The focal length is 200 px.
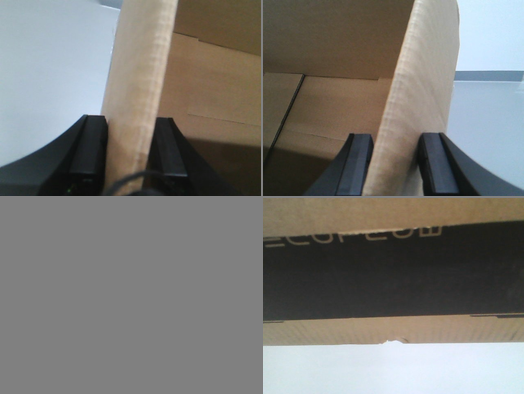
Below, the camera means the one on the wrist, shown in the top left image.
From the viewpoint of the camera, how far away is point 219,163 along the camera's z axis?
342 mm

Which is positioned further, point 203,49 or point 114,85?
point 203,49

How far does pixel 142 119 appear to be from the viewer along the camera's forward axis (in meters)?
0.072

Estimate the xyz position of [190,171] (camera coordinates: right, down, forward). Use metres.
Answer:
(0.023, 0.028, 0.070)

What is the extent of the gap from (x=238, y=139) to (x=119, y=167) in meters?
0.353

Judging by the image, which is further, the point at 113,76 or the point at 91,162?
the point at 113,76

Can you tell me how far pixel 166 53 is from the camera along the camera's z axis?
0.244ft

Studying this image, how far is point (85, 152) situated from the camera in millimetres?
80

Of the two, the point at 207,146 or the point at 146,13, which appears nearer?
the point at 146,13

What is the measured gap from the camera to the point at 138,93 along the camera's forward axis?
75 mm

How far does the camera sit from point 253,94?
0.379m

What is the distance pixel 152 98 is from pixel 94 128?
3.7 centimetres

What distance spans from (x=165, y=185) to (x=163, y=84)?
0.278 meters

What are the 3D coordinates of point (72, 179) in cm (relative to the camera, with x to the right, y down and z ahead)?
(-1.8, 3.2, 7.1)

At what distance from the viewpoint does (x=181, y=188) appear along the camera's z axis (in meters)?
0.068

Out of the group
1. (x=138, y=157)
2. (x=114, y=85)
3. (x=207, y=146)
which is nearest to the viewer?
(x=138, y=157)

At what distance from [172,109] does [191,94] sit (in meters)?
0.045

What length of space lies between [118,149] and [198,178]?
29 mm

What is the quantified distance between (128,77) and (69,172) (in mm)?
45

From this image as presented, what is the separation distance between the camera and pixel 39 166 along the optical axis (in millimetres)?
63

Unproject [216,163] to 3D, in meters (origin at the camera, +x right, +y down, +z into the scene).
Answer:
(0.153, 0.124, 0.341)

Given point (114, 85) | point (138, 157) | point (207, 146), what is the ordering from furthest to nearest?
point (207, 146), point (114, 85), point (138, 157)

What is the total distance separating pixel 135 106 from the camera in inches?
2.93
